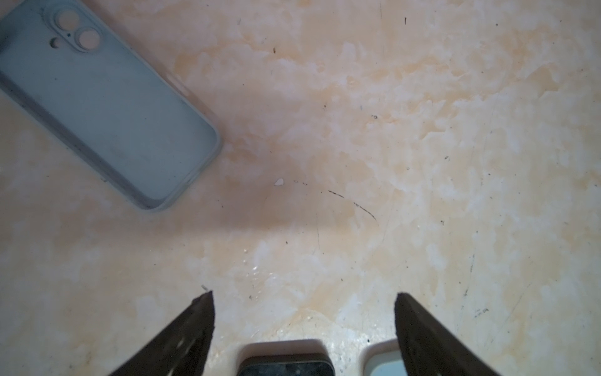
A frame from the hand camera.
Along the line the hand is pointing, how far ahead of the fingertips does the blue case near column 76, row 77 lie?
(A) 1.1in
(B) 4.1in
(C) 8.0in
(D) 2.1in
B
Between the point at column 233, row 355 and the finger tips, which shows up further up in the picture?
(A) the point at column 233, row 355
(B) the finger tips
B
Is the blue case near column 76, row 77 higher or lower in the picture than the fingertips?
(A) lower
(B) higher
B
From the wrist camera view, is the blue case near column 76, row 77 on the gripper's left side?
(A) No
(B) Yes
B
